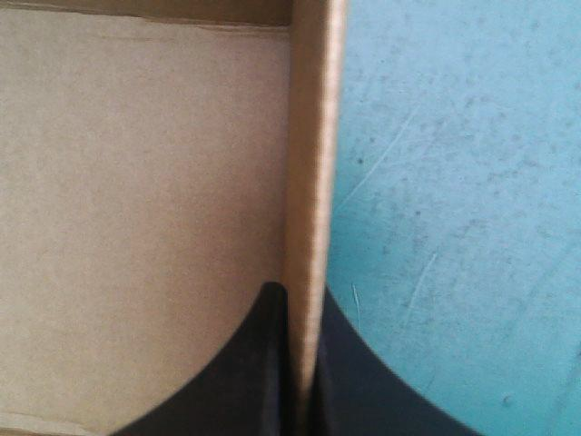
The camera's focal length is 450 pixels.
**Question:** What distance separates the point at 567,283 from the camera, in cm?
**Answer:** 18.4 centimetres

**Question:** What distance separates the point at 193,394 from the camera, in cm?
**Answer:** 7.0 centimetres

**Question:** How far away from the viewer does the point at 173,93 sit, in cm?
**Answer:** 17.3 centimetres

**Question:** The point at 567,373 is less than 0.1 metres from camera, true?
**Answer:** No

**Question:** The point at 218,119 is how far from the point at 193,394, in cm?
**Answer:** 12.1 centimetres

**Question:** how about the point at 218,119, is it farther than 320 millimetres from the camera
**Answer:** No

